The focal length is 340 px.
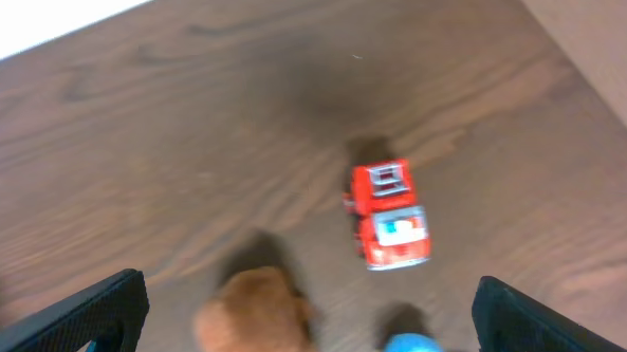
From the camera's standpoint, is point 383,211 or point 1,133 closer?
point 383,211

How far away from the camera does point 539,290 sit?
330mm

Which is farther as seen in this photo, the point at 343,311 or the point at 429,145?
the point at 429,145

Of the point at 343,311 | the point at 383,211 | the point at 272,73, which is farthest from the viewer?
the point at 272,73

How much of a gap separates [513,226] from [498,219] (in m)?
0.015

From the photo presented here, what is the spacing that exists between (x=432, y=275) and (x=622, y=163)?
9.16 inches

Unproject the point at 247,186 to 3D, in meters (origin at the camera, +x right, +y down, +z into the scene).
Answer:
(-0.070, 0.011, 0.364)

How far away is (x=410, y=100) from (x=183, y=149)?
0.259 m

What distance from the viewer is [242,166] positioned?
0.370 meters

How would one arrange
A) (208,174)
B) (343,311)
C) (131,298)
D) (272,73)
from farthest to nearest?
(272,73) → (208,174) → (343,311) → (131,298)

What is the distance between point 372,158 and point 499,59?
0.192 meters

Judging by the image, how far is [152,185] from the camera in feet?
1.203

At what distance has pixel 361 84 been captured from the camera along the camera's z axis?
394 millimetres

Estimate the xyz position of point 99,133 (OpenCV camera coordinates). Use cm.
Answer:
(-24.5, -4.8, 38.4)

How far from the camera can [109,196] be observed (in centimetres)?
36.4

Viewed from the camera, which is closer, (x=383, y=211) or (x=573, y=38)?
(x=383, y=211)

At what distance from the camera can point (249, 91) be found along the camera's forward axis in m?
0.394

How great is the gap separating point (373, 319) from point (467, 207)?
147mm

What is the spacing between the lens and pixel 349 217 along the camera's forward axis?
35.3 cm

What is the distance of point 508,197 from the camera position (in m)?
0.354

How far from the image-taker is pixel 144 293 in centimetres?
9.7

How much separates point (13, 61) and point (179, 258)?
33.2 cm

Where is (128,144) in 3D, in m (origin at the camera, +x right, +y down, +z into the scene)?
(-0.209, -0.036, 0.380)
